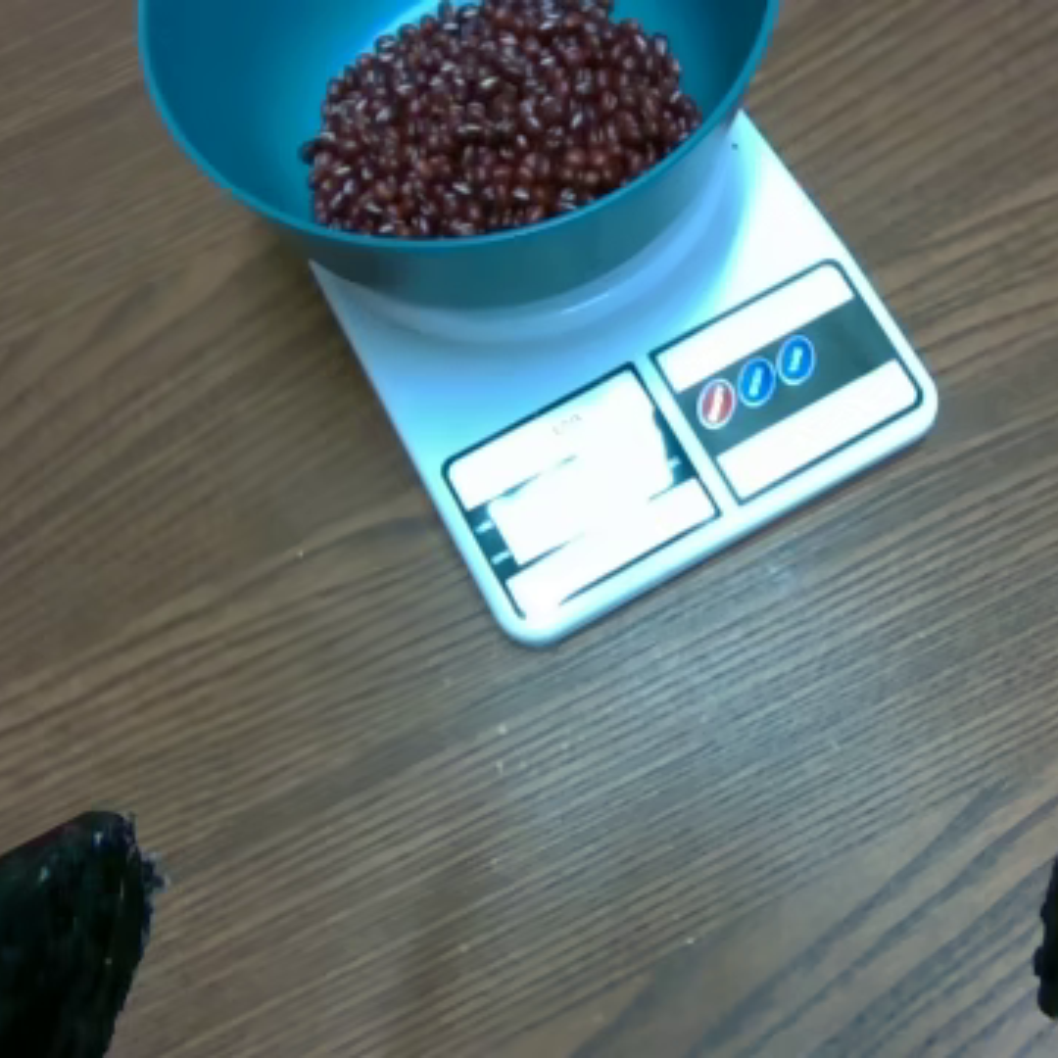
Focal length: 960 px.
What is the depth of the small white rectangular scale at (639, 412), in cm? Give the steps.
Real span ≈ 15.1 cm
Opposite edges: (414, 465), (838, 241)
Span in the image = √((838 − 414)² + (465 − 241)²) = 480 px
Distance = focal length × real span / span in the image = 960 × 15.1 / 480 = 30.2 cm
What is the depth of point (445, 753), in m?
0.286
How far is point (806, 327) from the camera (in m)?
0.298
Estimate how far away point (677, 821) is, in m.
0.275
